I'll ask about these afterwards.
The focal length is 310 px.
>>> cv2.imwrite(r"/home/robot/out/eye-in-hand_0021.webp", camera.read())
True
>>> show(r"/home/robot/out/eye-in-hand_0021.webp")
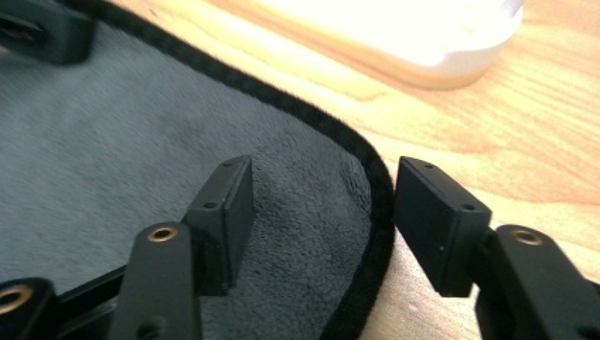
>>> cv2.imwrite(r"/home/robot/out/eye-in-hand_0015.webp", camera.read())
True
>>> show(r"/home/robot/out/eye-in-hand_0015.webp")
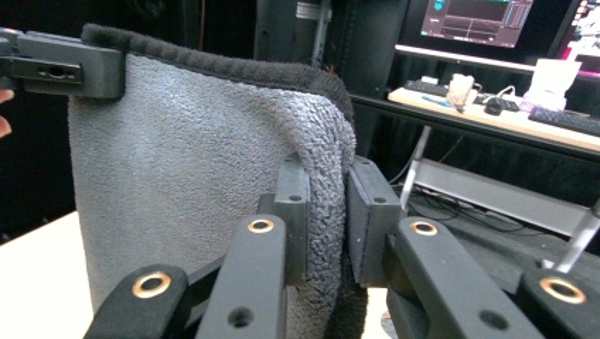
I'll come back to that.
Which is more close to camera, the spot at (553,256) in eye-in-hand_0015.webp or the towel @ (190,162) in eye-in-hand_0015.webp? towel @ (190,162) in eye-in-hand_0015.webp
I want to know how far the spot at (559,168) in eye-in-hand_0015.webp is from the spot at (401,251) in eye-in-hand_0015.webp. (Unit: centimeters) 205.3
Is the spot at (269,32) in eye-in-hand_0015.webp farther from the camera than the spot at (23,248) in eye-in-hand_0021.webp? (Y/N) Y
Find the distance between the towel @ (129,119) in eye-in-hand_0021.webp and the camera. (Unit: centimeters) 12.0
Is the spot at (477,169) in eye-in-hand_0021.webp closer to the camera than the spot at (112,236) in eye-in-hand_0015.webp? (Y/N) Y
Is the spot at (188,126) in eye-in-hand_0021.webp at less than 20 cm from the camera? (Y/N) Y
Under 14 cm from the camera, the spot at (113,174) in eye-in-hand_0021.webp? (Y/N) Y
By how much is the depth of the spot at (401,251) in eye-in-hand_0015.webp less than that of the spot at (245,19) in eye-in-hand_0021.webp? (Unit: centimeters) 10.2
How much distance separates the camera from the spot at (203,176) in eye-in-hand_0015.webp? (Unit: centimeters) 12.4
